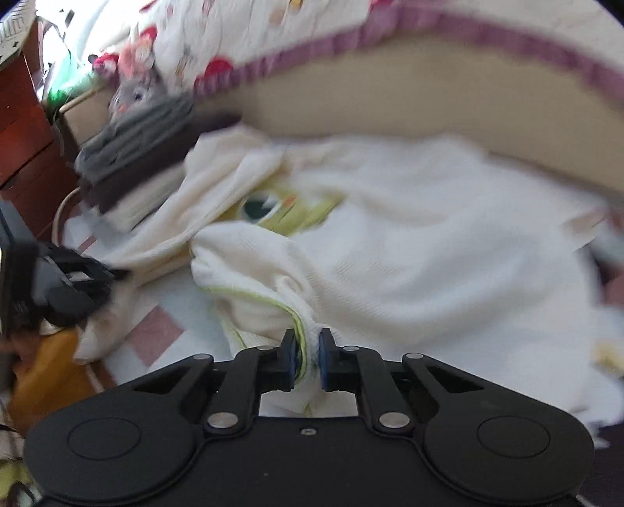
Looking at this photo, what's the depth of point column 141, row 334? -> 25.3 centimeters
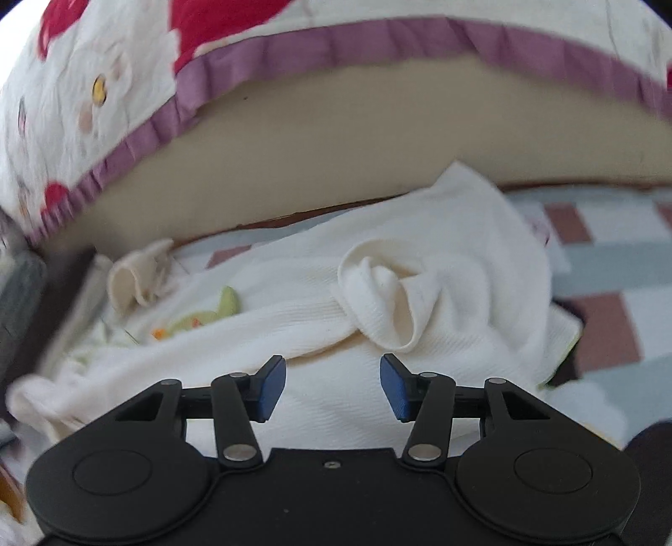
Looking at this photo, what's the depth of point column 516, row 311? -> 21.1 centimeters
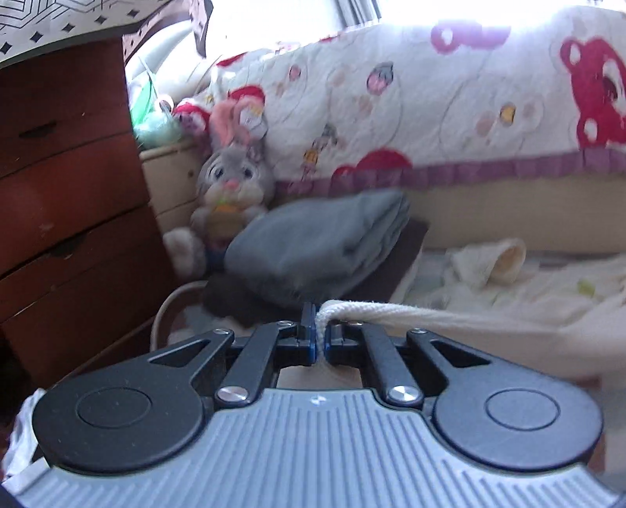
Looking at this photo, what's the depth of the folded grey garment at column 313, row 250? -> 32.0 centimeters
